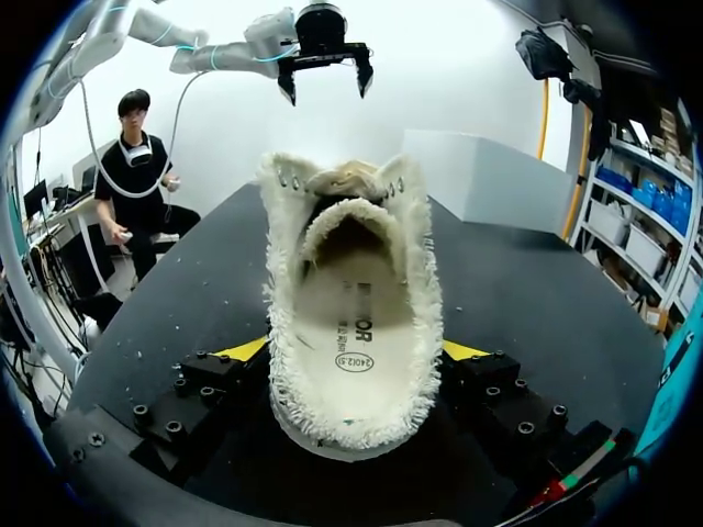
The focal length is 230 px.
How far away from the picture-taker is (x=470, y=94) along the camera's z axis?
1.138 metres

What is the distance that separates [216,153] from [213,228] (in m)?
1.446

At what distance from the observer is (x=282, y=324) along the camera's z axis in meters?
0.085

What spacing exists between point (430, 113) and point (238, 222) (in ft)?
4.788

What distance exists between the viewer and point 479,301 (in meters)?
0.174

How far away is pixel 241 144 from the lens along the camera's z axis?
127.1 cm

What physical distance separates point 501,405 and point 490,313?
0.130 m

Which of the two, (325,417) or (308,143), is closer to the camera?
(325,417)

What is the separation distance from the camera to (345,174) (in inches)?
7.08

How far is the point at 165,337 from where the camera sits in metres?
0.115

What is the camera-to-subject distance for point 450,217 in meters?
0.352

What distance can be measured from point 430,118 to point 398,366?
158.4 cm

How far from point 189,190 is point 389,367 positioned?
6.255 feet

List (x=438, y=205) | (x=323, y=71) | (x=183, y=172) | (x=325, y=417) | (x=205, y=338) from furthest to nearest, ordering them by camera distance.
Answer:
1. (x=183, y=172)
2. (x=323, y=71)
3. (x=438, y=205)
4. (x=205, y=338)
5. (x=325, y=417)

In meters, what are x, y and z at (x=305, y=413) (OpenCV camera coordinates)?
(-0.015, 0.048, 0.061)

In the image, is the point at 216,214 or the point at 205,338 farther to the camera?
the point at 216,214

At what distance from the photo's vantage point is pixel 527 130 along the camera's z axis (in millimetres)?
1238

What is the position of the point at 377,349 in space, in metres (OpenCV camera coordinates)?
(0.012, 0.043, 0.107)

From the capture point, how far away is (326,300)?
0.444 ft

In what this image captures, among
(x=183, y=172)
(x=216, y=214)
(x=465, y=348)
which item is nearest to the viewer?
(x=465, y=348)

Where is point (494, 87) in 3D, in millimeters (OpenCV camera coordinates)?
(1030, -1260, 1084)

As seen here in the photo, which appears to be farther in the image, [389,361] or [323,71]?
[323,71]

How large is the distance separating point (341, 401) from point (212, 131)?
1.735 metres
